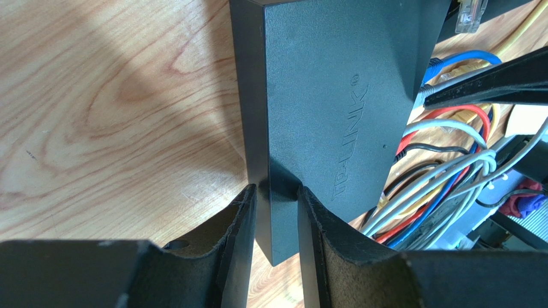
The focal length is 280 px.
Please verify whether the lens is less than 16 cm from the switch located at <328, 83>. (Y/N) Y
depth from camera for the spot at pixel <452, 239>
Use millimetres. 736 mm
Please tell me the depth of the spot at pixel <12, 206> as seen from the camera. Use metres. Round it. 0.10 m
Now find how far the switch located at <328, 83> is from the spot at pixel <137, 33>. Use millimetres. 73 mm
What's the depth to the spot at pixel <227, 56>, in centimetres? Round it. 11 cm
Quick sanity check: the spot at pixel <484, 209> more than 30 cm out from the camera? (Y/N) Y
